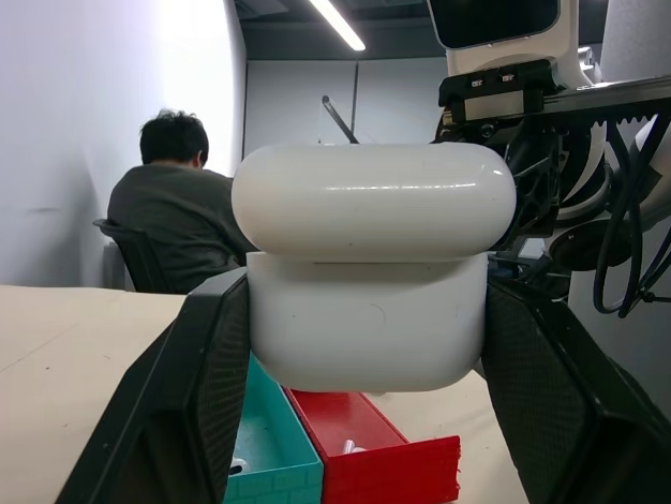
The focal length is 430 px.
Looking at point (313, 335) and point (476, 133), the camera sits closer to point (313, 335).
The camera sees point (402, 271) at a depth of 85 millimeters.
The estimated depth of point (254, 455) from the camera is 282 millimeters.
The image puts point (355, 389) at a depth of 88 millimeters.
The estimated depth of point (128, 398) from the camera is 60 millimeters.
The z-distance from the camera to point (488, 124) is 156 millimeters.
